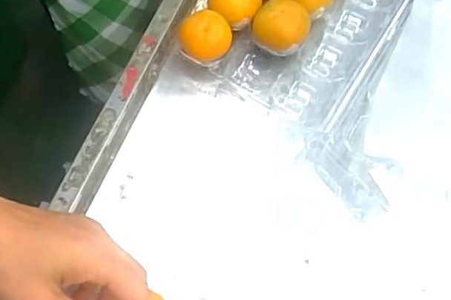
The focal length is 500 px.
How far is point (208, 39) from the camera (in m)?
0.472
